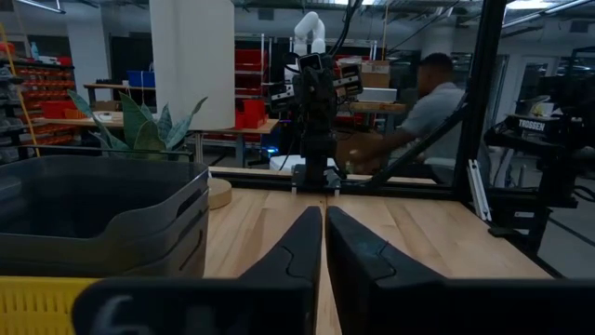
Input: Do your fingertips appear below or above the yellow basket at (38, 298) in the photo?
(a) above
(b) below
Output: a
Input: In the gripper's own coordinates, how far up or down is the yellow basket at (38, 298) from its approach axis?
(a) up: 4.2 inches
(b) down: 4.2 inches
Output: b
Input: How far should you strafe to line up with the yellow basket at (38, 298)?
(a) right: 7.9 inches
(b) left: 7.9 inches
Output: b
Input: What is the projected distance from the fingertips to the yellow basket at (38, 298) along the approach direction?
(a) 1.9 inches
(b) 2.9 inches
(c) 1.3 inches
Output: b
